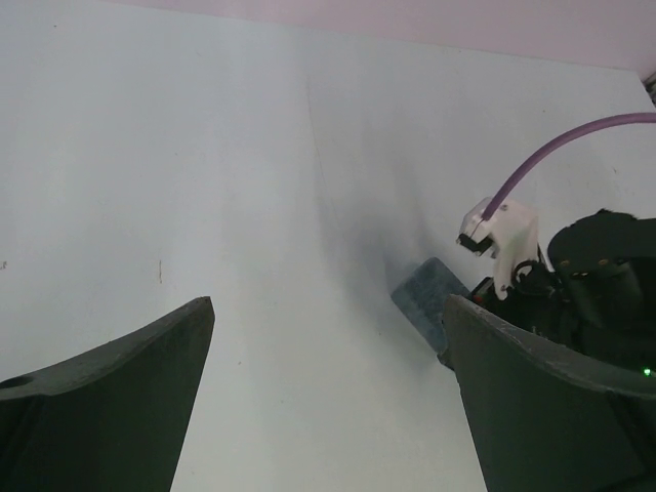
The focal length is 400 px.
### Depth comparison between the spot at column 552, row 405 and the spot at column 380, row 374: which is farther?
The spot at column 380, row 374.

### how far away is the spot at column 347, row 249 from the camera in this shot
~46.6 centimetres.

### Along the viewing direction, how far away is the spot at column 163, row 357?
~10.6 centimetres.

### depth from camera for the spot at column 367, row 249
~47.3 centimetres.

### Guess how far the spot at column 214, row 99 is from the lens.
~49.8 centimetres.

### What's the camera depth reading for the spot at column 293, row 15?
~56.9 centimetres.

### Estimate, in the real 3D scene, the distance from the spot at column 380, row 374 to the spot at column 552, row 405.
~35.4 centimetres.

